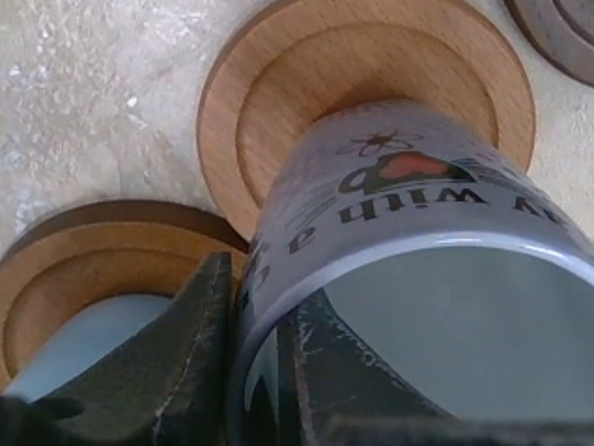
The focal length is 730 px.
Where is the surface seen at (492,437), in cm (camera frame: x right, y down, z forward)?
(0.9, 1.0, 3.4)

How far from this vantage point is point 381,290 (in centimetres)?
17.9

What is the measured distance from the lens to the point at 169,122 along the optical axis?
199 millimetres

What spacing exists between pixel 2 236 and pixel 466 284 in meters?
0.14

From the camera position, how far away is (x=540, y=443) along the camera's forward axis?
3.4 cm

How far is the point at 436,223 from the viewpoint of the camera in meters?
0.10

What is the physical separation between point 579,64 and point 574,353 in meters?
0.08

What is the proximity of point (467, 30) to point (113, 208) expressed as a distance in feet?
0.36

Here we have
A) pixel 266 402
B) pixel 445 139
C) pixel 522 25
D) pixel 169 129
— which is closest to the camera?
pixel 266 402

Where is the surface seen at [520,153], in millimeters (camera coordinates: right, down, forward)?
(60, -19, 195)

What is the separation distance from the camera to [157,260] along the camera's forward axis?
0.701 feet

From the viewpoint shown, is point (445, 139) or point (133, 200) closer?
point (445, 139)

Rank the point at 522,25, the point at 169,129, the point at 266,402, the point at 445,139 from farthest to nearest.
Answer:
the point at 169,129 → the point at 522,25 → the point at 445,139 → the point at 266,402

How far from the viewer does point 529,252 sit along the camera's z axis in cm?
10.4

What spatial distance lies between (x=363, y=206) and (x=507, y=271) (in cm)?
5.8

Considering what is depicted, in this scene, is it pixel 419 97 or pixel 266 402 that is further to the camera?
pixel 419 97

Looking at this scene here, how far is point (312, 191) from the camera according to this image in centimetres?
13.2

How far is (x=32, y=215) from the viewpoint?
217 mm

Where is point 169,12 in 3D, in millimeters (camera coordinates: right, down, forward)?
(-33, -54, 181)

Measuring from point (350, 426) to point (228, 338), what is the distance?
7.8 cm

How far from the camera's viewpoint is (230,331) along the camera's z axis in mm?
113

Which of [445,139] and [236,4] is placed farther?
[236,4]

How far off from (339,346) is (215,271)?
0.135ft
